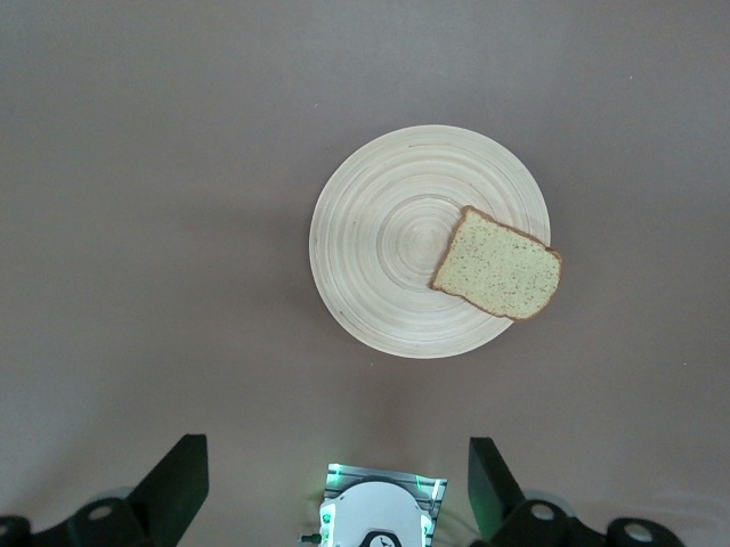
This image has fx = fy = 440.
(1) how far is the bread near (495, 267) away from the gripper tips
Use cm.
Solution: 42.4 centimeters
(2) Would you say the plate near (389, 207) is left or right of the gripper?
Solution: right
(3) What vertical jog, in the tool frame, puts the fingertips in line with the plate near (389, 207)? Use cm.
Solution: up by 11.6 centimeters
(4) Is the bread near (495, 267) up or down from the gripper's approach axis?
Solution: up
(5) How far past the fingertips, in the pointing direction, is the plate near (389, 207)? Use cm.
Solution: 40.2 centimeters
